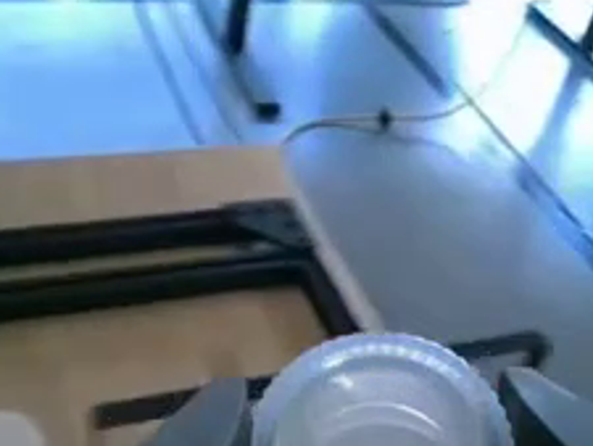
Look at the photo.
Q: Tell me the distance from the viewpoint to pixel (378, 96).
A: 2.78 meters.
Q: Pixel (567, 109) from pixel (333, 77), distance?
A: 0.83 meters.
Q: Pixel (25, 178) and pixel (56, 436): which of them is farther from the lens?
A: Pixel (25, 178).
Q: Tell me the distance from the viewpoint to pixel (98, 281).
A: 0.60 meters.
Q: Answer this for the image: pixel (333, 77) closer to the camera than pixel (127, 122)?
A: No.
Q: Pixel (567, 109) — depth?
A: 2.97 meters.
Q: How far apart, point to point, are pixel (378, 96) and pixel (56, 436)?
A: 2.37 meters.
